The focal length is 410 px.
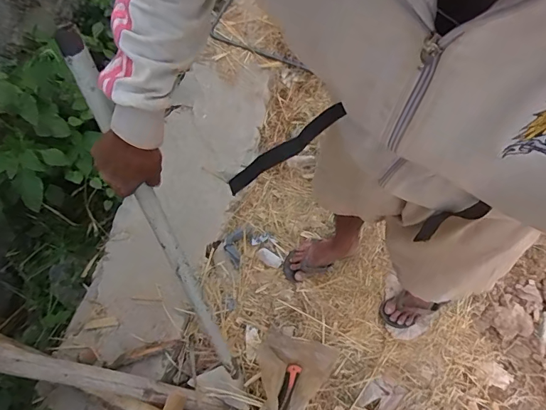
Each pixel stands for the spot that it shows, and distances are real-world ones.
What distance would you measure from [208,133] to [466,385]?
1181 mm

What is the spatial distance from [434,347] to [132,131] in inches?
45.91

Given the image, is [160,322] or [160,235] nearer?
[160,235]

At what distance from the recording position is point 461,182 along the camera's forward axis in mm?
319

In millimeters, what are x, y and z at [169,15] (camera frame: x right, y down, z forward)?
(-112, -206, 445)

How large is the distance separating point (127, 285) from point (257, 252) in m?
0.43

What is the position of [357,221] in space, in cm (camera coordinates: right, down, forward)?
(25.0, 4.7, 120.5)

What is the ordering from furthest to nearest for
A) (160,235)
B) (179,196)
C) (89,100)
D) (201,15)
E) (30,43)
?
1. (30,43)
2. (179,196)
3. (160,235)
4. (89,100)
5. (201,15)

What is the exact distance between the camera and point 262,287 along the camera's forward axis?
4.417 ft

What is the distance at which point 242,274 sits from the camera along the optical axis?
1.36m

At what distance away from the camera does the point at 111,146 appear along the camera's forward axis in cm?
55.0

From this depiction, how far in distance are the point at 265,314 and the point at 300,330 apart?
0.398ft

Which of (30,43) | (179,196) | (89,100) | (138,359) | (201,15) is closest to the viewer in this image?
(201,15)

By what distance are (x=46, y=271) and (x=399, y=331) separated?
1.46 meters

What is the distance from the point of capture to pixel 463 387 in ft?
4.12

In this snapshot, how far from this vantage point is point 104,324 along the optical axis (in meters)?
1.26

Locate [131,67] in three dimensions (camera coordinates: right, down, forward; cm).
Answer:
(-16.7, -16.2, 48.5)

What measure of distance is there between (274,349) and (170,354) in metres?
0.32

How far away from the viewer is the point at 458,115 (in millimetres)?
239

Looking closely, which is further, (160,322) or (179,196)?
(179,196)

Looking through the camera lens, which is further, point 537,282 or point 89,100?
point 537,282

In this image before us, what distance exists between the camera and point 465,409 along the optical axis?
1234 millimetres

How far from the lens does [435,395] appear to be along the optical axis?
4.076 ft
